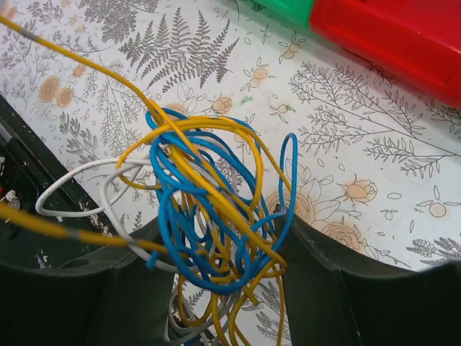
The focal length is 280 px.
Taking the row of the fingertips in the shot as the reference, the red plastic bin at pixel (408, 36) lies above it.
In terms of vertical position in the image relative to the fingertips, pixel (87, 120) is further up.
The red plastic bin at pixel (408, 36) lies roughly 15 centimetres from the fingertips.
